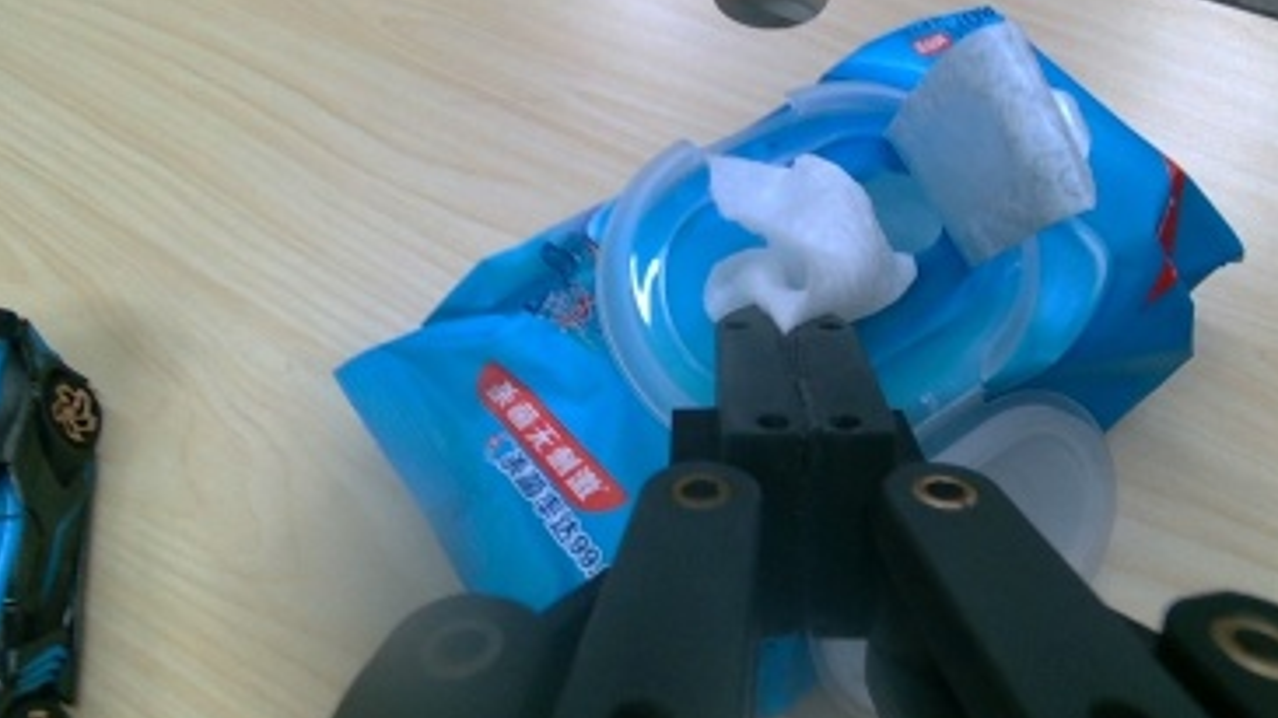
Suppose the car is pushed on its right side, camera view. Does it slide toward the white wipe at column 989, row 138?
Answer: no
Would pulling the car toward the wet-wipe pack mean dragging it to the right in the image?
Answer: yes
If you number the objects in this photo along a horizontal line so that the white wipe gets a smaller number than the wet-wipe pack, do you start counting from the left or right?
Answer: right
